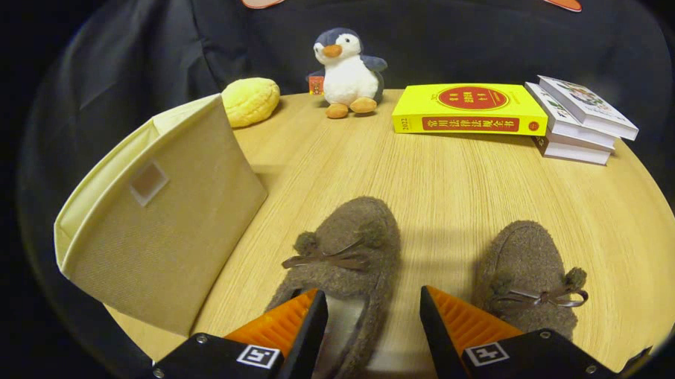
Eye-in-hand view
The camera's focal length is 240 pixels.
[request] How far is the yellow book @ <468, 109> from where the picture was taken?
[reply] 334 millimeters.
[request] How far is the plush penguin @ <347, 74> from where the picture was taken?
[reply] 444 millimeters.
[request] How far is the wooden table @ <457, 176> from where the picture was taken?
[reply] 302 millimeters.
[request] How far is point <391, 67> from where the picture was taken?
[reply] 606 millimeters.
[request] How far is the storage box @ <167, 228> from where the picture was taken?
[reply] 188 millimeters.
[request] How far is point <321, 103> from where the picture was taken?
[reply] 586 millimeters.
